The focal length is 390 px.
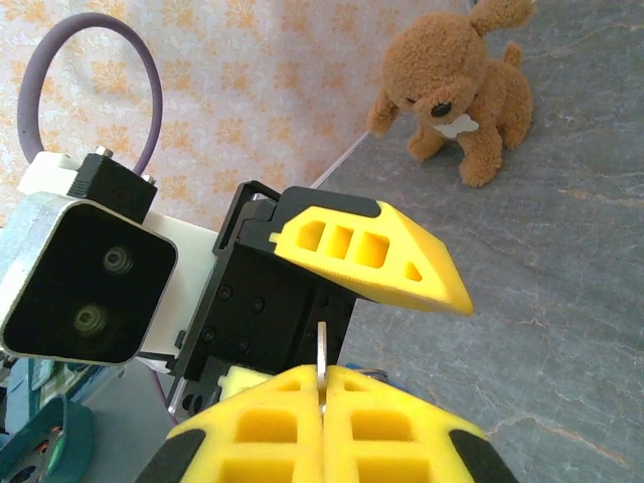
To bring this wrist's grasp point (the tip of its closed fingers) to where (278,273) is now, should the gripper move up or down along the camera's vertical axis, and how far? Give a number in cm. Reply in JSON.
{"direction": "up", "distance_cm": 2.1}

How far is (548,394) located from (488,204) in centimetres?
24.0

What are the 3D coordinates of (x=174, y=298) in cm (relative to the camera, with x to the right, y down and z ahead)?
(-6.0, 2.4, 15.5)

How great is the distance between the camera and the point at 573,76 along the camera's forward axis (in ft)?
1.79

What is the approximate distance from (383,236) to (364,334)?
1.345 feet

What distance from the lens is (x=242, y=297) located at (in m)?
0.15

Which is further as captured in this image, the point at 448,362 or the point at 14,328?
the point at 448,362

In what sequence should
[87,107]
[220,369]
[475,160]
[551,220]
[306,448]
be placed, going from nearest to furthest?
1. [306,448]
2. [220,369]
3. [551,220]
4. [475,160]
5. [87,107]

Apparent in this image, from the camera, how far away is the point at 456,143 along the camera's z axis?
23.58 inches

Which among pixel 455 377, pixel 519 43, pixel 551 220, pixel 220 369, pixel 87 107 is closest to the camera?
pixel 220 369

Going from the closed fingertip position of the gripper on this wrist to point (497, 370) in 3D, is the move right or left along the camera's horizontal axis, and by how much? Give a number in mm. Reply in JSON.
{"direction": "right", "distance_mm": 174}

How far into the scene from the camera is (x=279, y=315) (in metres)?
0.16

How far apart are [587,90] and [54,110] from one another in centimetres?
74.6

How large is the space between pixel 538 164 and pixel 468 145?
0.298 ft

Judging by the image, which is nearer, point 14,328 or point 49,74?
point 14,328

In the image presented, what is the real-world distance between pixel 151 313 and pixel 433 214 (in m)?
0.47

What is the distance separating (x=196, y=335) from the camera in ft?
0.46

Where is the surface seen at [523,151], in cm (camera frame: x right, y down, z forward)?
(26.5, -11.6, 52.3)

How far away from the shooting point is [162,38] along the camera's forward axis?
58.7cm

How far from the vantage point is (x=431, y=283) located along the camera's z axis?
4.21 inches

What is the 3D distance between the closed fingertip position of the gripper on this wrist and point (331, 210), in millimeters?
59

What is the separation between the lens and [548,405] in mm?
358

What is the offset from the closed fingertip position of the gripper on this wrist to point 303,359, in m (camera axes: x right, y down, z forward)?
(-0.010, 0.015, 0.070)

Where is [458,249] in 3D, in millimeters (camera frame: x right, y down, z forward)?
(168, 14, 499)

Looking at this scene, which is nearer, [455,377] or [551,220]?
[455,377]

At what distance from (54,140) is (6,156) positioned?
6.4cm

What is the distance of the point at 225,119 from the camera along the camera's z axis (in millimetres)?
688
